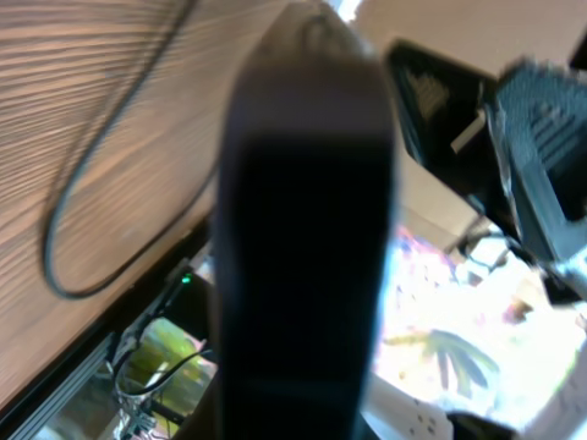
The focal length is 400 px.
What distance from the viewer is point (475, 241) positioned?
36.13 inches

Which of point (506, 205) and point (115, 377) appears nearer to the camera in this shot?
point (506, 205)

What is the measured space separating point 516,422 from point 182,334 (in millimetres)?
1077

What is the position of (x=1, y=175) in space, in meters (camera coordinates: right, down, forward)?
(-0.114, -0.017, 0.145)

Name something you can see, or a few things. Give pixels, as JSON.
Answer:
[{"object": "phone", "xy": [305, 183]}]

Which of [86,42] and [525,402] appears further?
[525,402]

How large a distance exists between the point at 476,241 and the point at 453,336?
0.29m

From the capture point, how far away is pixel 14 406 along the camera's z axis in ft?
0.94

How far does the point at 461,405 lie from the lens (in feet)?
3.77

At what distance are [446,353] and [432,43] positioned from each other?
0.78 meters

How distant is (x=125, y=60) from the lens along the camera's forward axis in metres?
0.18

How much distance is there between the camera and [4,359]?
0.757 feet

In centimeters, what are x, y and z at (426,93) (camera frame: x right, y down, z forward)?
(7.7, -7.4, 23.7)

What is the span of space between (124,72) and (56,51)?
45 mm

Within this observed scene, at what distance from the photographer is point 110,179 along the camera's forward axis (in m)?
0.23

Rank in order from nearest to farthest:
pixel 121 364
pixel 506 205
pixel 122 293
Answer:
pixel 506 205
pixel 122 293
pixel 121 364

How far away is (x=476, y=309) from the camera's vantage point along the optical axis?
998mm

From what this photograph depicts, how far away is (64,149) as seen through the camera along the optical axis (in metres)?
0.17
